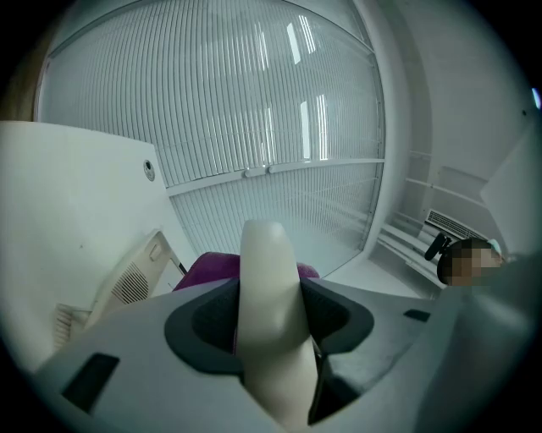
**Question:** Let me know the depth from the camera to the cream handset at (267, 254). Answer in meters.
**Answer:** About 0.099 m

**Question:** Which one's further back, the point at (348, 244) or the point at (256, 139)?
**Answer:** The point at (348, 244)

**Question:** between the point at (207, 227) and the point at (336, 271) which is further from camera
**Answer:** The point at (336, 271)

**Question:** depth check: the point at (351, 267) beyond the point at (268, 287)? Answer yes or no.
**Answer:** Yes

